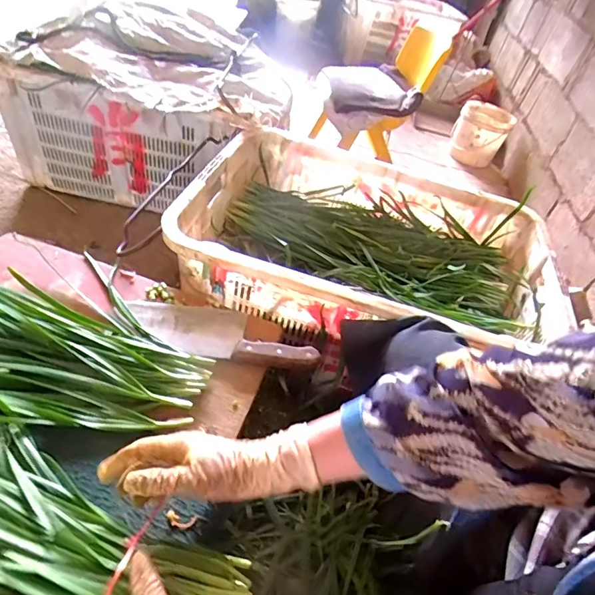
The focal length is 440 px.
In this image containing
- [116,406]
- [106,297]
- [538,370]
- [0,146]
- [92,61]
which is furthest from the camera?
[0,146]

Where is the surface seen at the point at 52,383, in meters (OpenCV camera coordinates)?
(-0.293, 0.102, 0.522)

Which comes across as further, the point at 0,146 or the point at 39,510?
the point at 0,146

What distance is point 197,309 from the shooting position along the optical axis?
0.67 meters

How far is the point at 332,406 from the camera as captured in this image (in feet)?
2.87

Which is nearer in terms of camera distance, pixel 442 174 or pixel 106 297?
pixel 106 297

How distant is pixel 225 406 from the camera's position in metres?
0.57

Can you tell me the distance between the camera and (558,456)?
300mm

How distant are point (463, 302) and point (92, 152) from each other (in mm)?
1065

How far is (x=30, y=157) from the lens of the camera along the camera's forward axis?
1293 mm

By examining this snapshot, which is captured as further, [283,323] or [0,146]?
[0,146]

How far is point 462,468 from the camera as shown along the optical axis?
35.1 centimetres

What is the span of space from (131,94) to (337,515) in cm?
102.7

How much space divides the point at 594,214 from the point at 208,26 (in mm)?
1419

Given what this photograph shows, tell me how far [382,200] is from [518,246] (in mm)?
335

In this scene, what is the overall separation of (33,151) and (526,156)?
231.1cm

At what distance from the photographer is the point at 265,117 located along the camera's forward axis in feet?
3.42

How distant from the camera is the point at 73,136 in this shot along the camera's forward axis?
121.1cm

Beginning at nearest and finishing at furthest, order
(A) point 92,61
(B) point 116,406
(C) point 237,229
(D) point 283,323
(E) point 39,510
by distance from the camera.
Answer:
(E) point 39,510 < (B) point 116,406 < (D) point 283,323 < (C) point 237,229 < (A) point 92,61

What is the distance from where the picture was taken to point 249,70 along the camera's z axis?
1401 millimetres

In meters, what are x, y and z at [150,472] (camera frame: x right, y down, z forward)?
(-0.127, 0.151, 0.379)

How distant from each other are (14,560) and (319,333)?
0.52m

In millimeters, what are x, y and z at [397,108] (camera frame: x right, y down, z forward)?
(365, -688, 1595)
